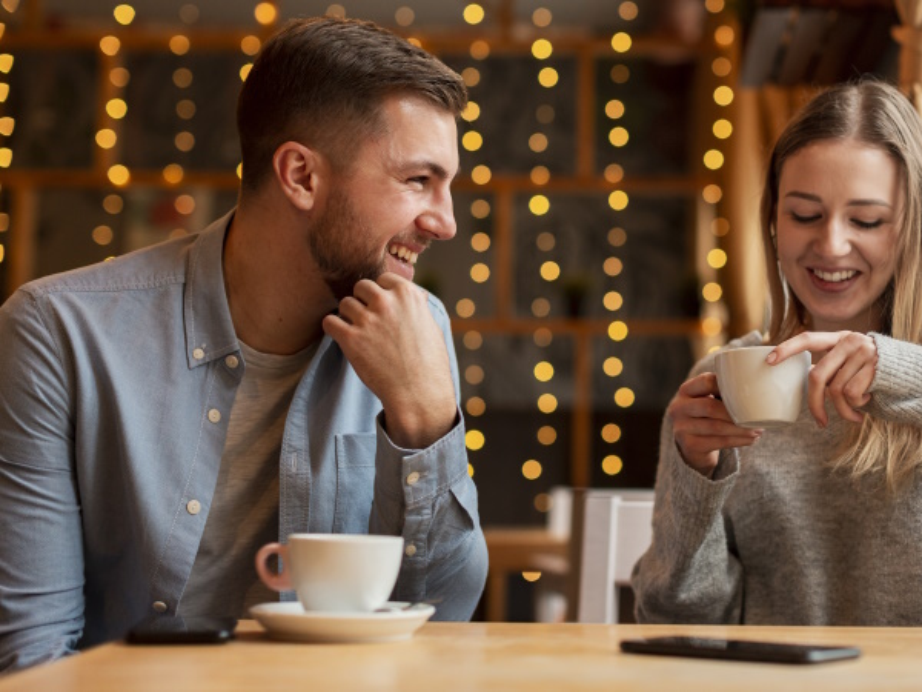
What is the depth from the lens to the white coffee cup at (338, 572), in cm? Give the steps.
Edges: (255, 566), (401, 566)
Real size parallel to the image plane ~ 10.8 cm
Size in pixels = 401 - 255 = 146 px
Focal length ~ 1240 px
Distance = focal length * real size / size in pixels = 1240 * 10.8 / 146 = 91.7 cm
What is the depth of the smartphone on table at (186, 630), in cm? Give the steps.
Edges: (128, 631), (234, 631)
Real size parallel to the image plane ~ 7.5 cm
Size in pixels = 234 - 128 = 106 px
Distance = focal length * real size / size in pixels = 1240 * 7.5 / 106 = 87.7 cm
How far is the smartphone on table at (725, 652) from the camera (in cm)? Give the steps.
Edges: (620, 643), (858, 658)
Real size parallel to the image plane ~ 16.0 cm
Size in pixels = sqrt((858 - 620)**2 + (658 - 643)**2) = 238 px
Distance = focal length * real size / size in pixels = 1240 * 16.0 / 238 = 83.4 cm
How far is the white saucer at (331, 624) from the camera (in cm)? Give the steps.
Edges: (251, 617), (431, 617)
Real size parallel to the image plane ~ 12.8 cm
Size in pixels = 431 - 251 = 180 px
Distance = focal length * real size / size in pixels = 1240 * 12.8 / 180 = 88.2 cm
